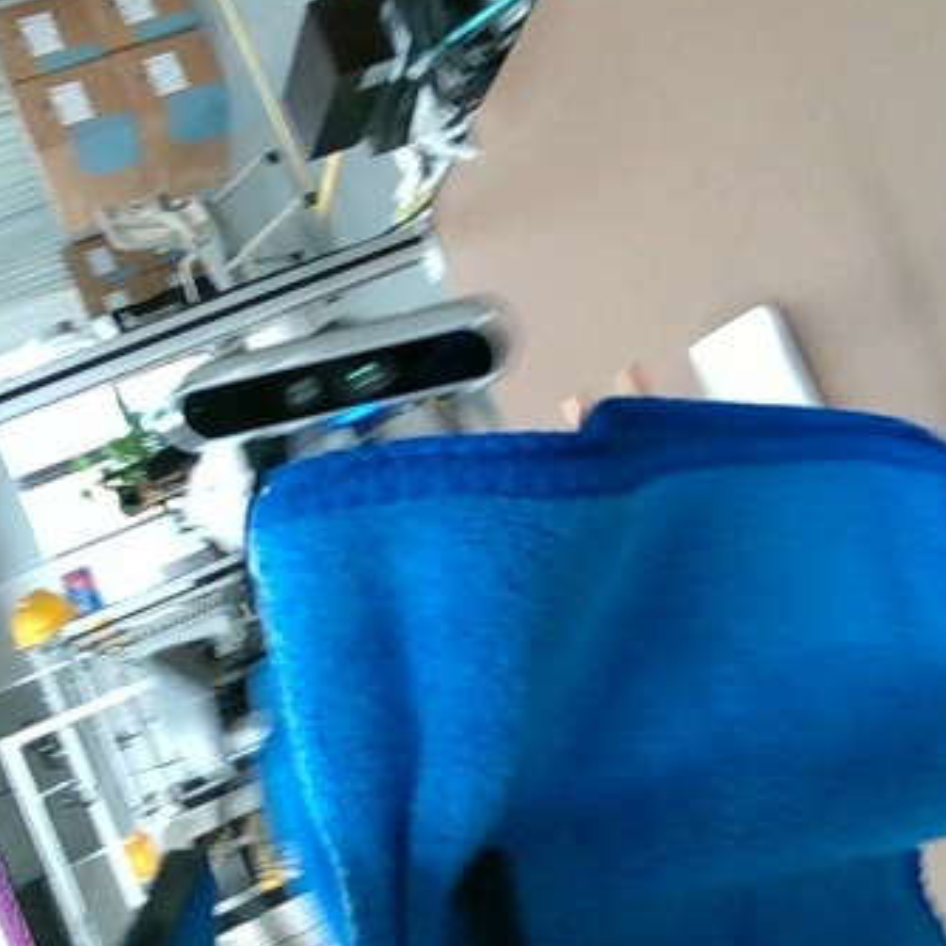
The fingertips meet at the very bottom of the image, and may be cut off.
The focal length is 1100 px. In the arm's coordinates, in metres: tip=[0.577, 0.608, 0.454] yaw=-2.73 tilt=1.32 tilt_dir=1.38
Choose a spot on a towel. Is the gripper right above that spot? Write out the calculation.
Towel: at (679, 679)
Spot straight below the gripper: (330, 907)
Offset right in the picture ≈ -0.006 m, after correcting for the viewing angle (in raw pixels, the point is right of the landing spot)
Offset up in the picture ≈ 0.014 m
Picture right, in the arm's axes = (cos(yaw), sin(yaw)) = (cos(-2.73), sin(-2.73)) = (-0.916, -0.400)
Picture up, in the arm's axes = (-sin(yaw), cos(yaw)) = (0.400, -0.916)
Move = offset right * picture right + offset up * picture up = -0.006 * (-0.916, -0.400) + 0.014 * (0.400, -0.916) = (0.011, -0.010) m
Target = tip + move = (0.577, 0.608) + (0.011, -0.010) = (0.588, 0.598) m
Length of the move = sqrt(0.011^2 + (-0.010)^2) = 0.015 m
Lined up (within 0.02 m)? 0.015 < 0.02, so yes
